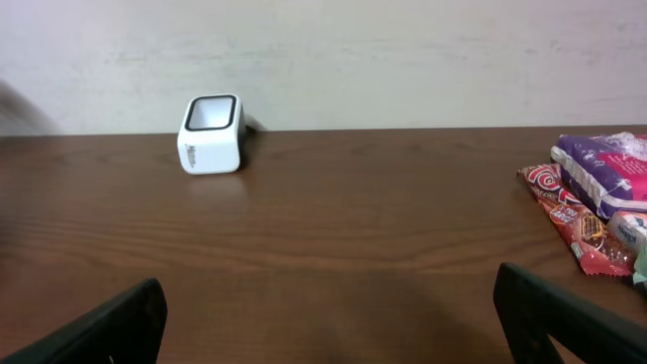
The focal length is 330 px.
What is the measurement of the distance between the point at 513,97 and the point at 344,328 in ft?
1.64

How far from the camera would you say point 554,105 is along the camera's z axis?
557mm

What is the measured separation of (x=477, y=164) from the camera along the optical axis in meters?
0.48

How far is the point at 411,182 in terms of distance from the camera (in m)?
0.45

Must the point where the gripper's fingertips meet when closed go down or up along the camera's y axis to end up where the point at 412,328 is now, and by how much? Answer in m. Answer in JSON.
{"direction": "down", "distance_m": 0.084}

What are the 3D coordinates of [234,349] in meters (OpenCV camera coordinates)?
(-0.068, 0.132, 0.256)

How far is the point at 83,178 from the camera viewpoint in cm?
50.7

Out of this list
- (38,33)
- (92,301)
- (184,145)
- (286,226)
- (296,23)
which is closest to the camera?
(92,301)

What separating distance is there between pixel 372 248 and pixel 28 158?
639mm

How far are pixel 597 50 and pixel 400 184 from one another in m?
0.39

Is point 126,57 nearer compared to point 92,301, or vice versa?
point 92,301

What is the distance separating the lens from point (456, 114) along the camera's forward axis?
58.0 cm

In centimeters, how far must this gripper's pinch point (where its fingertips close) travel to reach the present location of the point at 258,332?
20.1

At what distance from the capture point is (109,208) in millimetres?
431

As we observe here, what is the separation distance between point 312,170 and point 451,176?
0.646 ft

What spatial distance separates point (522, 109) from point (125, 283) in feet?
2.08

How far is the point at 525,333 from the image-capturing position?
0.08 m

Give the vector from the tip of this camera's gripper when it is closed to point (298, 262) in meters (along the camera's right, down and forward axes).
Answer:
(-0.022, 0.048, 0.237)

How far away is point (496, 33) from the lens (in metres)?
0.51

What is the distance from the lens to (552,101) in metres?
0.55

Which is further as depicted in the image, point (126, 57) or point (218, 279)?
point (126, 57)

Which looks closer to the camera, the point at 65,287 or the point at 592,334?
the point at 592,334

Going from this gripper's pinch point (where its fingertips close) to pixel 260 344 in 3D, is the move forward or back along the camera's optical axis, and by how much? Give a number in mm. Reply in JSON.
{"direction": "forward", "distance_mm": 163}

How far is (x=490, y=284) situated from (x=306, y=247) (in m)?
0.18

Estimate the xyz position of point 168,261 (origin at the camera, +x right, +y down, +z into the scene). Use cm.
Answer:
(-15.9, 8.5, 34.2)

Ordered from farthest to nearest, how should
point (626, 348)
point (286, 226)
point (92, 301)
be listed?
point (286, 226) → point (92, 301) → point (626, 348)

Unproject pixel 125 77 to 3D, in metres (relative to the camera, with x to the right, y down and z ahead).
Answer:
(-0.357, -0.189, 0.598)
